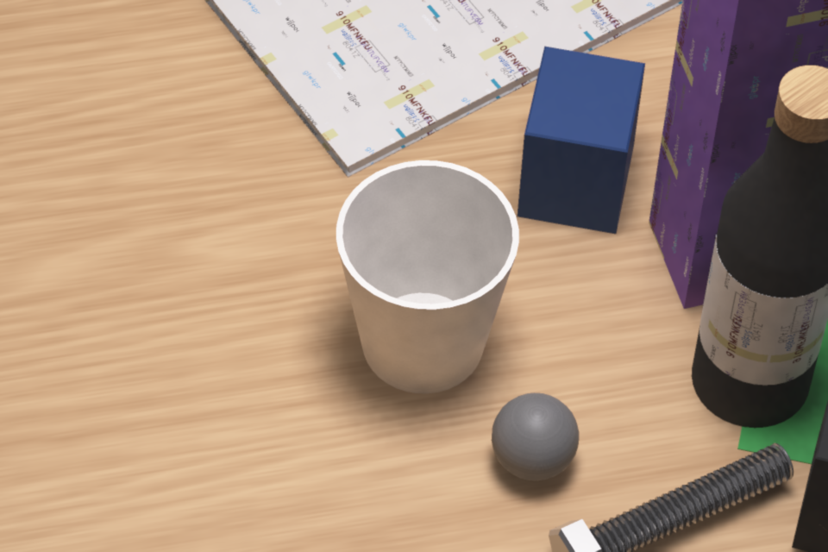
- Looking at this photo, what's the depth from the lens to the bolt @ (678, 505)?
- The scene depth at the bolt @ (678, 505) is 137 cm.
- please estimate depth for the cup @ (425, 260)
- The cup @ (425, 260) lies at roughly 144 cm from the camera.
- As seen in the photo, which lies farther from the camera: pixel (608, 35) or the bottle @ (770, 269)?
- Of pixel (608, 35) and the bottle @ (770, 269), the camera is farther from pixel (608, 35).
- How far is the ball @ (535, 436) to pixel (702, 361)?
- A straight line from the ball @ (535, 436) to pixel (702, 361) would be 10 cm long.
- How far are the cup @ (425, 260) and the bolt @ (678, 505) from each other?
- A string stretched from the cup @ (425, 260) to the bolt @ (678, 505) would measure 18 cm.
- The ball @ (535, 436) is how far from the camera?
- In camera coordinates, the ball @ (535, 436) has a depth of 137 cm.
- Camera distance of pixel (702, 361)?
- Relative to the camera, pixel (702, 361) sits at a depth of 140 cm.
